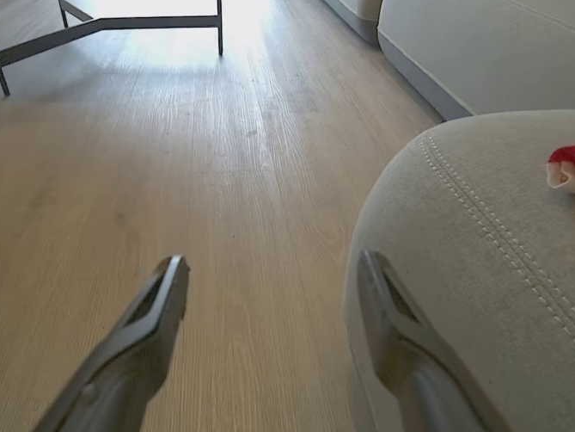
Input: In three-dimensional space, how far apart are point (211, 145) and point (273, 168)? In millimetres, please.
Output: Going straight from point (211, 145) to point (273, 168) covers 171 mm.
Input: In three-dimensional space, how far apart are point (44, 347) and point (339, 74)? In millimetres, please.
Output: Going straight from point (44, 347) to point (339, 74) covers 1156 mm.
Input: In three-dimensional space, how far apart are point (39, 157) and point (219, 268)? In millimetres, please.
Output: Going straight from point (39, 157) to point (219, 268) covers 543 mm.
